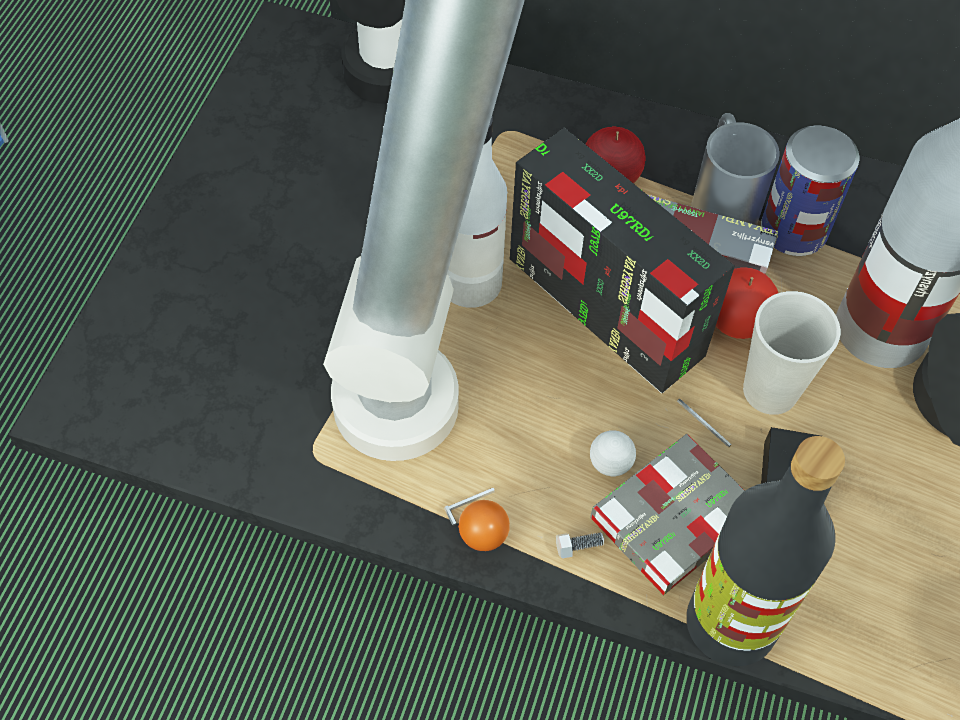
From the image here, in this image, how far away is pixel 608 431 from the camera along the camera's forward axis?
112.3 centimetres

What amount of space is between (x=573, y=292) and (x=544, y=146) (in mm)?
140

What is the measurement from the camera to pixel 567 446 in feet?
3.779

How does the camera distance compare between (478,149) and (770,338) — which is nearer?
(478,149)

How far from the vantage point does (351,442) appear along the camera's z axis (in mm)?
1138

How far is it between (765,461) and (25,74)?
1.632 m

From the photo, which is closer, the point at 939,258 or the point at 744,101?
the point at 939,258

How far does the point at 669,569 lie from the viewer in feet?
3.507

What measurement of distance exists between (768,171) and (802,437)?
25.1cm

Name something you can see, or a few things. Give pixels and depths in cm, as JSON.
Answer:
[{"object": "bottle", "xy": [766, 558], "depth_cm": 88.5}, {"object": "bolt", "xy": [577, 543], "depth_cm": 109.1}]

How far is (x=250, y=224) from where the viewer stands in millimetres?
1271

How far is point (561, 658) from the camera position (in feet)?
5.691

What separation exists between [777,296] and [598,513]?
23.9cm

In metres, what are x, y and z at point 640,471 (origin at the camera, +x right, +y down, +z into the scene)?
(0.138, 0.096, 1.114)

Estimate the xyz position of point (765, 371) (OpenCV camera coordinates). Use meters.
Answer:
(0.244, 0.010, 1.109)

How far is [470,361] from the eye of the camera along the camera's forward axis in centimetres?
119.5

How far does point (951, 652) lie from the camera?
3.481ft

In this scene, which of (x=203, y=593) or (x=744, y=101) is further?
(x=203, y=593)
